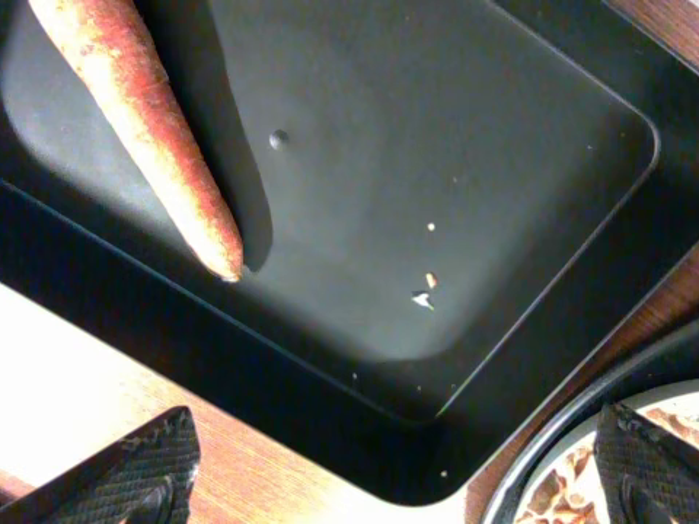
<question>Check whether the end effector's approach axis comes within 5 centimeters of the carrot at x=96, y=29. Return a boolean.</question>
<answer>false</answer>
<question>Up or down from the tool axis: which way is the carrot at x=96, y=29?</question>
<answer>up</answer>
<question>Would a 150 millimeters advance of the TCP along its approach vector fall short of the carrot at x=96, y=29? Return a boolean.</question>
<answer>false</answer>
